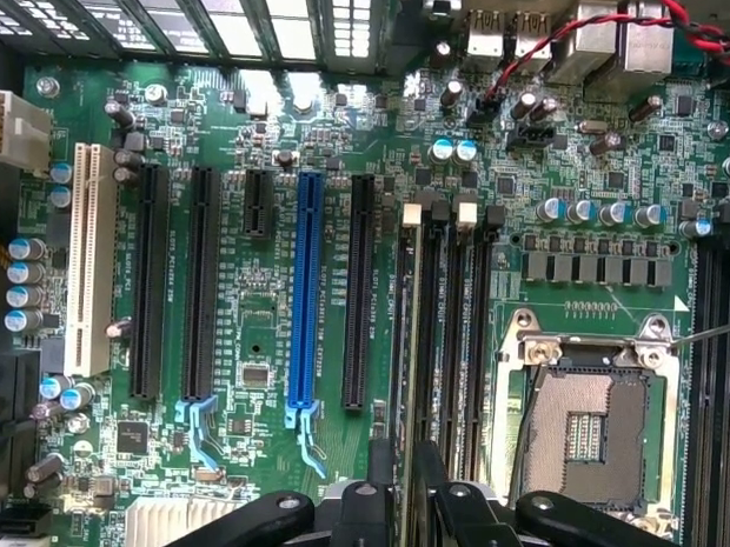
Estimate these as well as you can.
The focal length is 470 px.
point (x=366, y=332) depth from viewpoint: 19cm
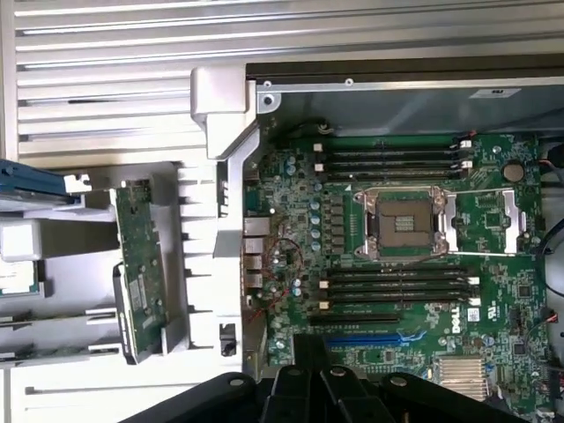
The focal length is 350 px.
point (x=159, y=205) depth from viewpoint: 36cm
